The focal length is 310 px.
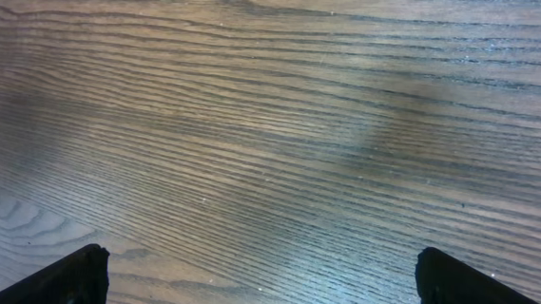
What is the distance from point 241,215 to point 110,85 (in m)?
0.120

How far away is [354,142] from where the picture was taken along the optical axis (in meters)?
0.142

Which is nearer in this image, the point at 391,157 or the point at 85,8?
the point at 391,157

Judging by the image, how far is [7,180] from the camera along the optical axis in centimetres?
25.8

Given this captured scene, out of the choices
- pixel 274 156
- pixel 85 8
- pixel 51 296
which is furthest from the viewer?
pixel 85 8

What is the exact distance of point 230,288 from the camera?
18.2 centimetres

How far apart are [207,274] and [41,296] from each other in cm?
12.9

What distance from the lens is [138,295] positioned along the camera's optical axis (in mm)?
214

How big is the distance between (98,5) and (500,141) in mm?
230

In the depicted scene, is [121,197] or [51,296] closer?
[51,296]

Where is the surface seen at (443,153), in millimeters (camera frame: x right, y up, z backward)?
(72, -1, -129)

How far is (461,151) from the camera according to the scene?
12.6 centimetres

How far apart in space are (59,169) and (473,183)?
26.3 cm

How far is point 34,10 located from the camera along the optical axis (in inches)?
8.53

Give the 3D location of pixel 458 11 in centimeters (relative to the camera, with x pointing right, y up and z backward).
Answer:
(7.4, 5.5, -12.0)

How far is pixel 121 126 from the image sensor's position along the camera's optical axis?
0.651 feet

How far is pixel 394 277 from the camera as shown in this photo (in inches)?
5.66

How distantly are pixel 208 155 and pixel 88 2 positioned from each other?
0.129 meters

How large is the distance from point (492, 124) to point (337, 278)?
9.8 cm

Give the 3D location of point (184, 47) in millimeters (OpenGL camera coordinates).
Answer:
(-48, 58, -171)

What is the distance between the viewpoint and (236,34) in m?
0.158

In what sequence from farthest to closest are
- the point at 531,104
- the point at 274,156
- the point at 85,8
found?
the point at 85,8
the point at 274,156
the point at 531,104

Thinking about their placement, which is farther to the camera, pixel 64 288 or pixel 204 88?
pixel 204 88
